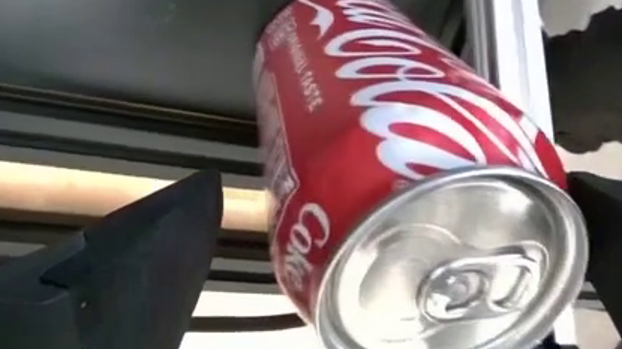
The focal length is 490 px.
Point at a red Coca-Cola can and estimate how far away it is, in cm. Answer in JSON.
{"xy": [405, 223], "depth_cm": 8.2}
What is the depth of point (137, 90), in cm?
18.8
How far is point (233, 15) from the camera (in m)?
0.182
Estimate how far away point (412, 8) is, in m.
0.194
